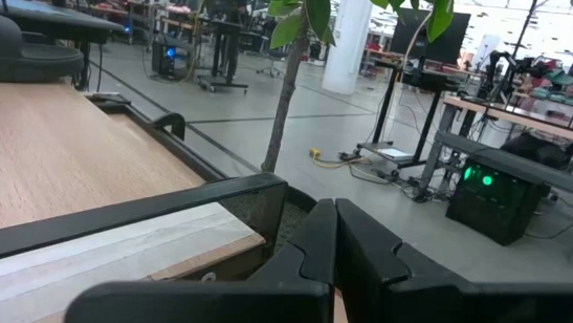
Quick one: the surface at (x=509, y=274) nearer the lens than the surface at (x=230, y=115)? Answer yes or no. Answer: Yes
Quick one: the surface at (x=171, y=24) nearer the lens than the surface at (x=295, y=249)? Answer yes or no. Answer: No
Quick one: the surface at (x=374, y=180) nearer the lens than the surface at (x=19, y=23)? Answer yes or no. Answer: No
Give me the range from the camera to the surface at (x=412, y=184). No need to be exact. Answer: 296 centimeters
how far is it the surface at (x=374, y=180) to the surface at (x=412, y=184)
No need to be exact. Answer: 33 centimeters
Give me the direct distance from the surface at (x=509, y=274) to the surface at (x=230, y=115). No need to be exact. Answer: 294 centimeters
